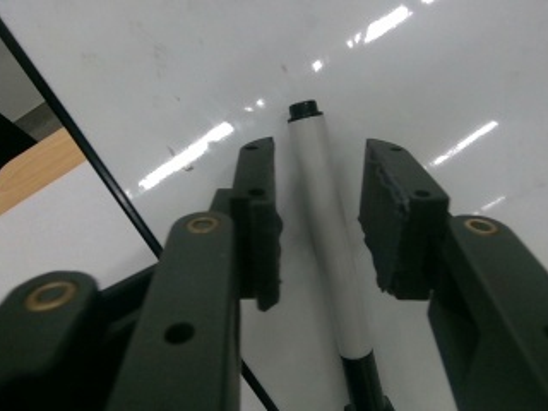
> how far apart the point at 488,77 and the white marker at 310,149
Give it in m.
About 0.060 metres
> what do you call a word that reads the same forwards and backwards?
It's called a palindrome.
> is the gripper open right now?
Yes, there's a clear gap between its two fingers.
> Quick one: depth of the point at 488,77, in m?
About 0.108 metres
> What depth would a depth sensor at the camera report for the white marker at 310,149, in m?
About 0.102 metres
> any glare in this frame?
Yes, there are several bright streaks of reflected light on the shiny surface.
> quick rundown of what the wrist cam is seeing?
Two dark gripper fingers are open on either side of a white marker with black ends, which is lying on a glossy white surface. A thin black line runs diagonally across the left side, and a bit of light wood shows at the left edge.
